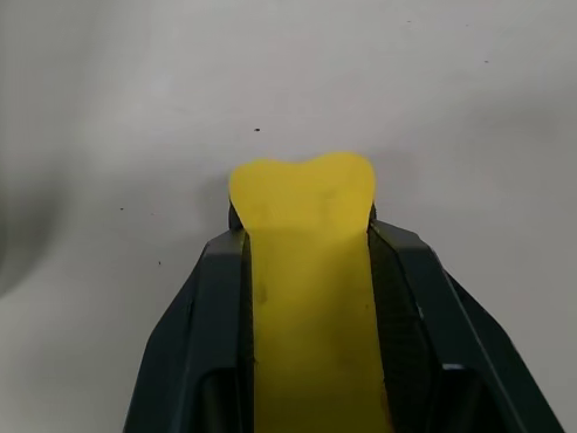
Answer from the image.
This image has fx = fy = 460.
is the spot at column 322, row 231 further away than 13cm from cam

No.

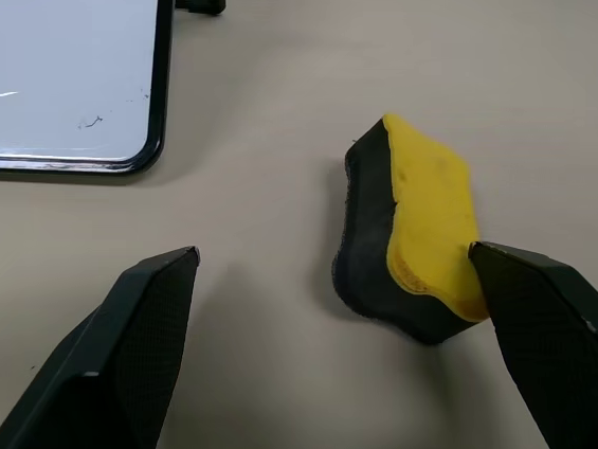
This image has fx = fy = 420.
is the eraser near column 413, row 225 further away than 20cm from cam

No.

